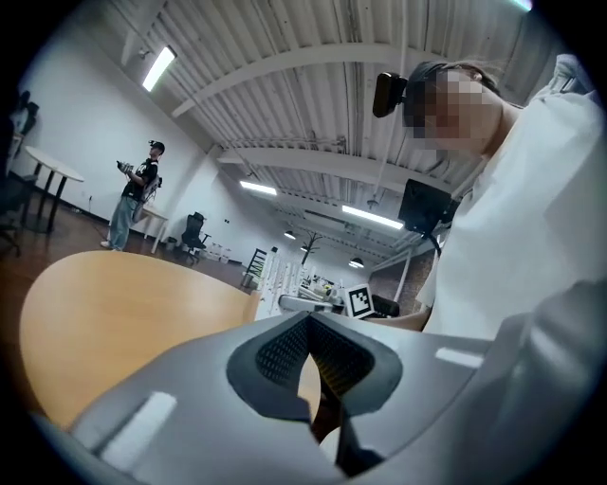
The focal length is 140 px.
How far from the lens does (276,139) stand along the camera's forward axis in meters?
2.423

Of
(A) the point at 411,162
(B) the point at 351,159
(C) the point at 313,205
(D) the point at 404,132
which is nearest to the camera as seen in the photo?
(D) the point at 404,132

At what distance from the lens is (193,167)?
9.497 ft

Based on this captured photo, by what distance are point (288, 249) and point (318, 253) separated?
1.057 metres

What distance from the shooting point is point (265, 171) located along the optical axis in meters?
3.779

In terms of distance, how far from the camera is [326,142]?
211.1cm

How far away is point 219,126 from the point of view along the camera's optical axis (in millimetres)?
2450

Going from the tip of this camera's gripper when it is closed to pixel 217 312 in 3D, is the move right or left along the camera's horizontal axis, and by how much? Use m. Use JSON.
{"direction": "left", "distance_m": 0.400}

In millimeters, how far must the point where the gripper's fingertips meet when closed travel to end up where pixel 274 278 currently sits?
181

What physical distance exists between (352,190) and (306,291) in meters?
2.386

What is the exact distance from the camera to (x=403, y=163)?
1.815 m

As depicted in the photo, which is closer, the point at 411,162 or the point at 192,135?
the point at 411,162

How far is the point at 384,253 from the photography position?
439.3 cm

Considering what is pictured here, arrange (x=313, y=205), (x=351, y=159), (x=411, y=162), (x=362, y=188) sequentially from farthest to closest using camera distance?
(x=313, y=205)
(x=362, y=188)
(x=351, y=159)
(x=411, y=162)

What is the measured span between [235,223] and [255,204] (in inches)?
40.12

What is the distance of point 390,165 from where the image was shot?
1922 millimetres

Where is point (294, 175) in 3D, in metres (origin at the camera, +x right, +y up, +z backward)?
(-0.289, 1.643, -3.443)

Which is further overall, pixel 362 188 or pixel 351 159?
pixel 362 188

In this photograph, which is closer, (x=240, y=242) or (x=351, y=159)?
(x=351, y=159)

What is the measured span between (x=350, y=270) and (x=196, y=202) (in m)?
5.223

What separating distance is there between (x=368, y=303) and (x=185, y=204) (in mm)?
4293

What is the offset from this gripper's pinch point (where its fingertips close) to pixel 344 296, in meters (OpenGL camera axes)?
(0.069, -0.059, -0.157)

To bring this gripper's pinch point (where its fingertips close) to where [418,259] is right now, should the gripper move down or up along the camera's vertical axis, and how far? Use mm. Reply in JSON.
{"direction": "down", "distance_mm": 399}

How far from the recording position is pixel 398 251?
13.660ft

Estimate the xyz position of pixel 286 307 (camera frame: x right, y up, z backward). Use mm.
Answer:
(-35, -124, -248)

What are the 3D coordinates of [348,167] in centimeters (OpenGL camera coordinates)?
(69.2, 119.1, -212.9)

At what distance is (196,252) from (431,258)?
6.027 metres
